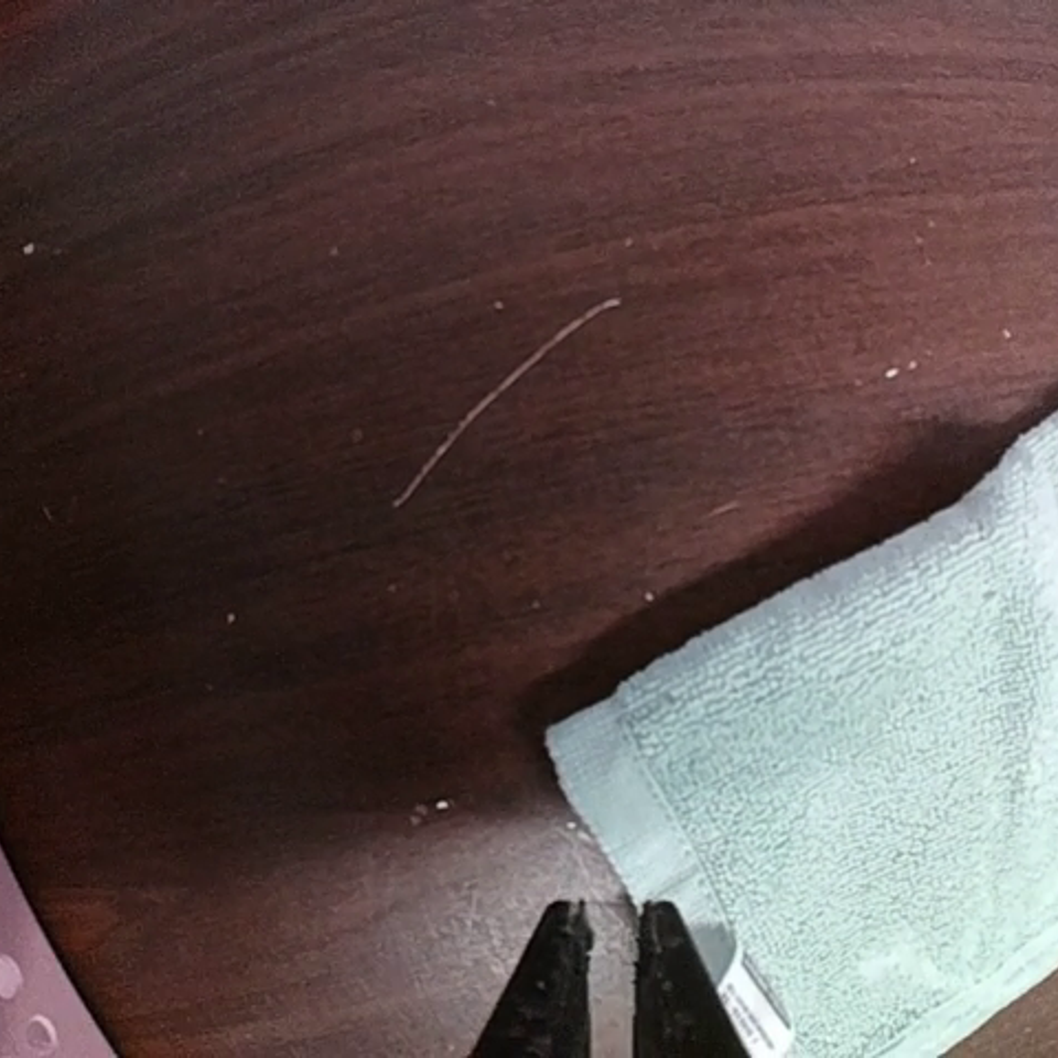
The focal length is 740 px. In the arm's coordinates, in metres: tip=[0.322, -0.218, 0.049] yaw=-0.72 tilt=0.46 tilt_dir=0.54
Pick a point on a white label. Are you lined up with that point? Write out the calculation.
White label: at (768, 1019)
Spot straight below the gripper: (579, 833)
Error right in the picture ≈ 0.039 m
Error up in the picture ≈ -0.048 m
Picture right, in the arm's axes = (cos(yaw), sin(yaw)) = (cos(-0.72), sin(-0.72)) = (0.752, -0.659)
Picture up, in the arm's axes = (-sin(yaw), cos(yaw)) = (0.659, 0.752)
Move = error right × picture right + error up × picture up = 0.039 × (0.752, -0.659) + (-0.048) × (0.659, 0.752) = (-0.002, -0.062) m
Target = tip + move = (0.322, -0.218) + (-0.002, -0.062) = (0.320, -0.280) m
Distance to move = √((-0.002)² + (-0.062)²) = 0.062 m
Lined up (within 0.02 m)? 0.062 ≥ 0.02, so no
